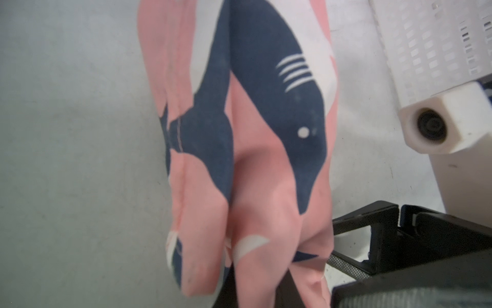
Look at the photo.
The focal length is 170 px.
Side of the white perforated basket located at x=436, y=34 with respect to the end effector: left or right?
right
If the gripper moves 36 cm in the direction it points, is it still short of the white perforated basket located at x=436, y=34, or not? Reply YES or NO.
NO
